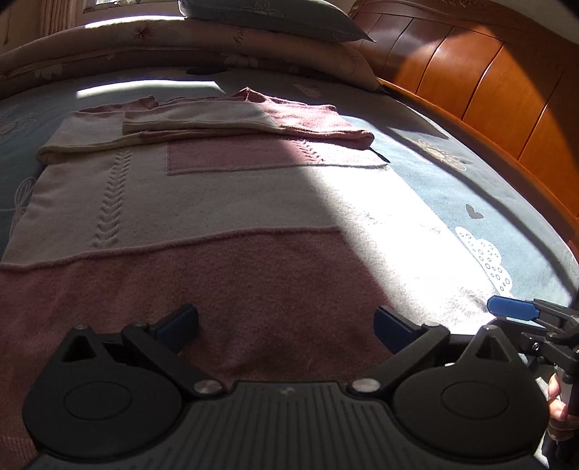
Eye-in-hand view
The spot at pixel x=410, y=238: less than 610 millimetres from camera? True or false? True
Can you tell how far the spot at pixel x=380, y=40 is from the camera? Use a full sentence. Judging by eye, the spot at pixel x=380, y=40 is 1009 millimetres from the camera.
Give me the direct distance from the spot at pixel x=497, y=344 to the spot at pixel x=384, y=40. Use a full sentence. distance from the spot at pixel x=497, y=344 to the spot at pixel x=384, y=40 is roughly 1458 millimetres
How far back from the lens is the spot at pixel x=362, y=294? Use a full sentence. The depth of the spot at pixel x=362, y=294 is 184 millimetres.
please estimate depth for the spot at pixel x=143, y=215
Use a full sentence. Relative to the camera, the spot at pixel x=143, y=215 sits at a depth of 193 millimetres.
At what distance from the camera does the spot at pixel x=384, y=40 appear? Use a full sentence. The distance from the camera to the spot at pixel x=384, y=40 comes out to 991 millimetres.
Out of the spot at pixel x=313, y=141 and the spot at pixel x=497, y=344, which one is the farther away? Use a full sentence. Of the spot at pixel x=313, y=141 and the spot at pixel x=497, y=344, the one sitting further away is the spot at pixel x=313, y=141.
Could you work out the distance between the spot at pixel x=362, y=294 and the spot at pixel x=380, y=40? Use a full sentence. Taking depth into account, the spot at pixel x=362, y=294 and the spot at pixel x=380, y=40 are 1410 millimetres apart.
